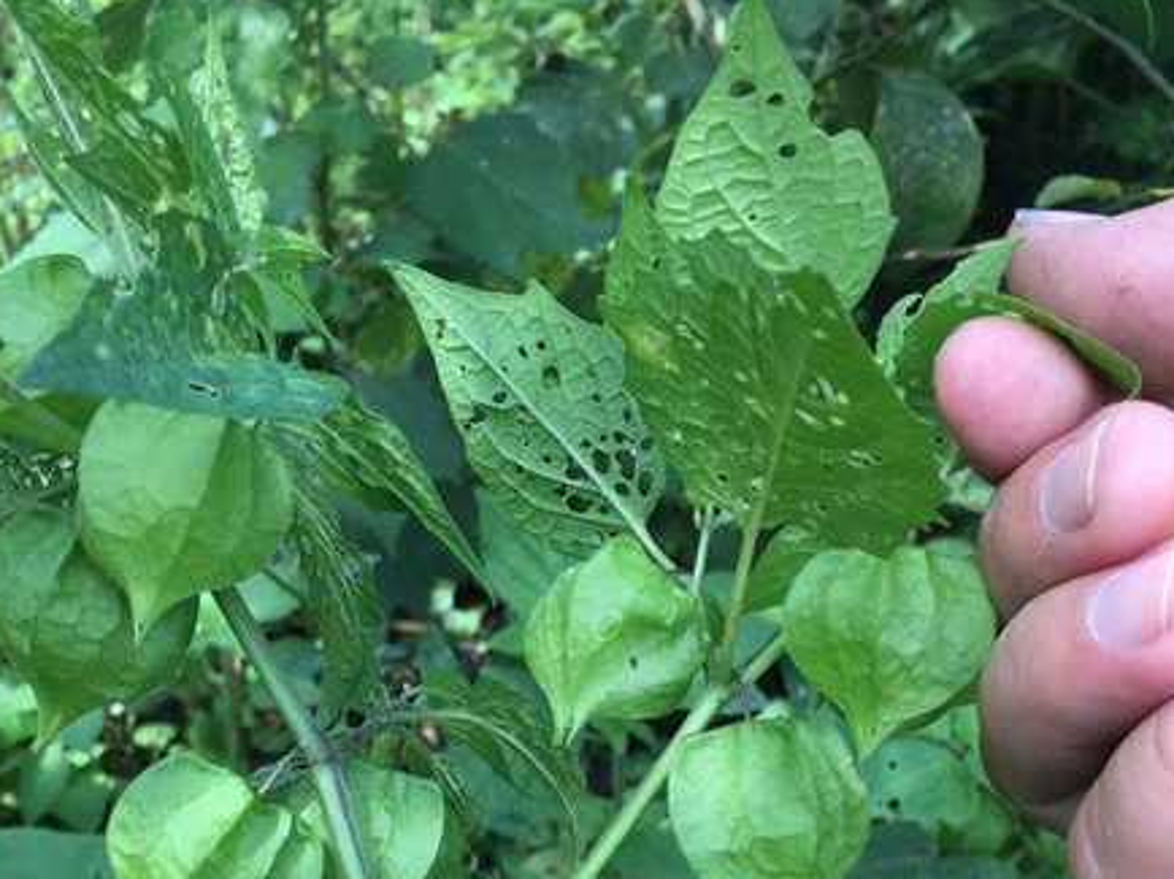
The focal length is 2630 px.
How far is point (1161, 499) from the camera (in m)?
0.416
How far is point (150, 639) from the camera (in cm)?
35.5
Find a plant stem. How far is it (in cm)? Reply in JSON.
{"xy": [334, 810], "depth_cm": 36.8}
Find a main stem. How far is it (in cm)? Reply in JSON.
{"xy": [588, 866], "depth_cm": 35.6}
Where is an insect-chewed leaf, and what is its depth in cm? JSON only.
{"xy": [766, 390], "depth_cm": 31.9}
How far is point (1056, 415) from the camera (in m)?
0.426
